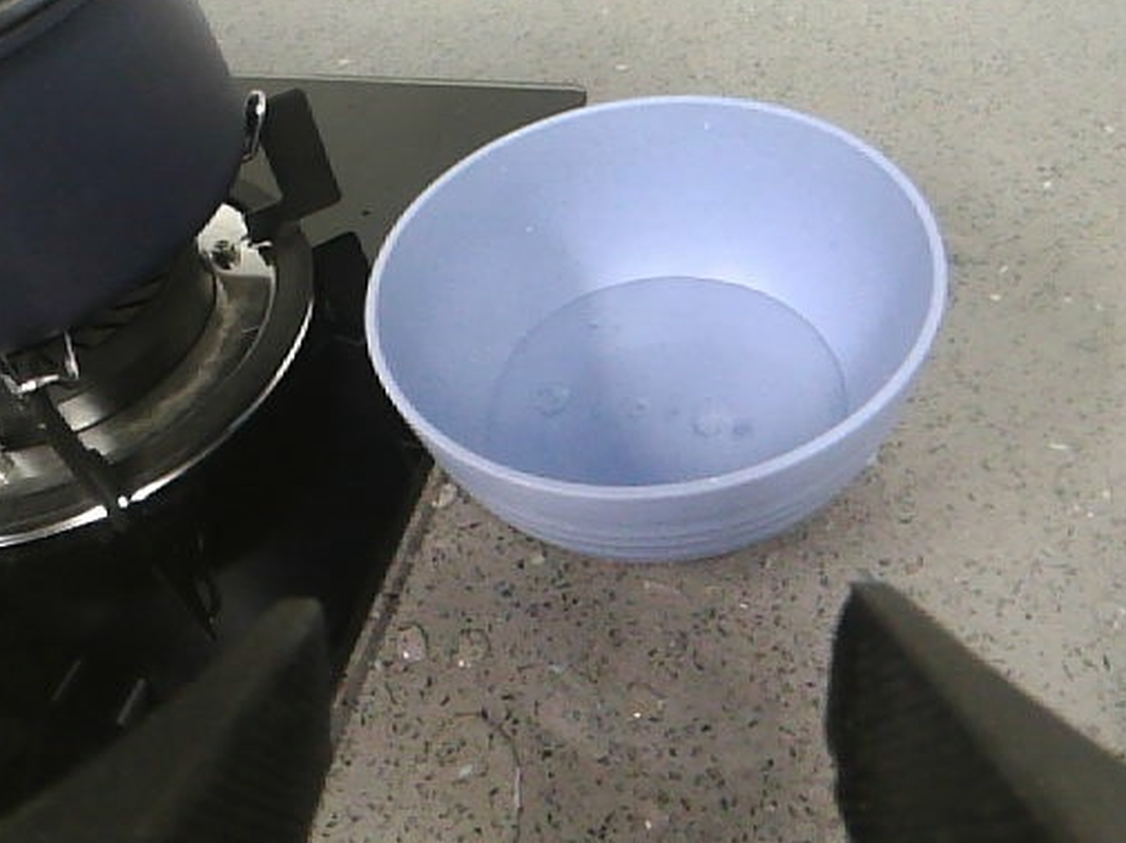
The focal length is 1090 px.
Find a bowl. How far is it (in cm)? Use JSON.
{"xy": [656, 313], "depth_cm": 34.7}
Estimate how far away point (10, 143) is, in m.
0.261
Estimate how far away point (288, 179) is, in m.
0.391
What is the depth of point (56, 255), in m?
0.284
